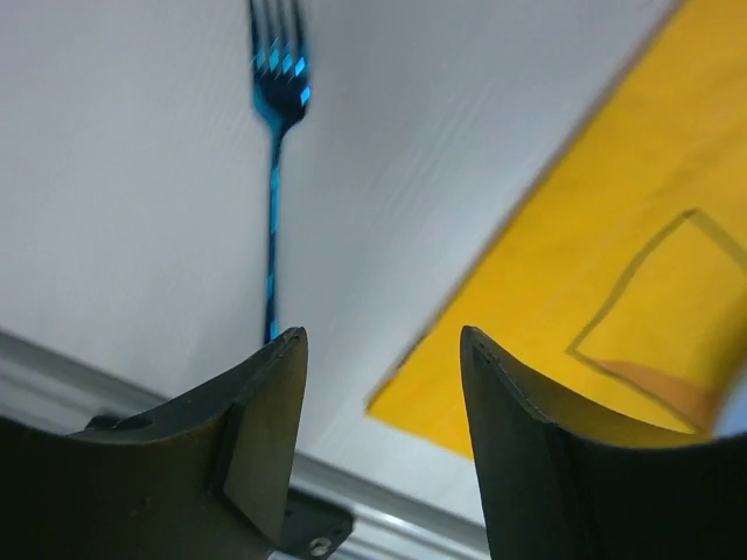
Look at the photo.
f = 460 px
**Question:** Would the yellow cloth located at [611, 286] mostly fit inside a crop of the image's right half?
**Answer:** Yes.

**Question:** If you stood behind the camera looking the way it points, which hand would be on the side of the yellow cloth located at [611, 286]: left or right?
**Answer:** Right.

